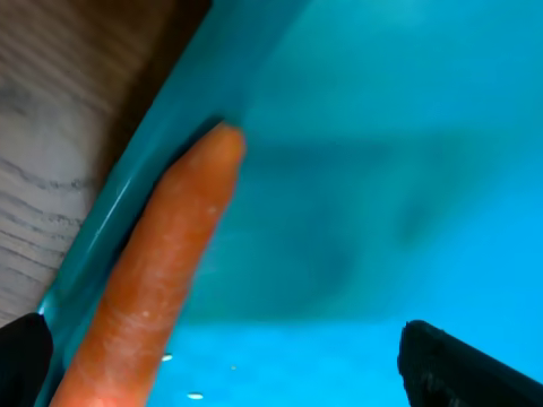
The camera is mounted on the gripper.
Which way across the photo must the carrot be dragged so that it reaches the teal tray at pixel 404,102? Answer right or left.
right
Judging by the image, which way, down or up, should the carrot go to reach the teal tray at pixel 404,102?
up
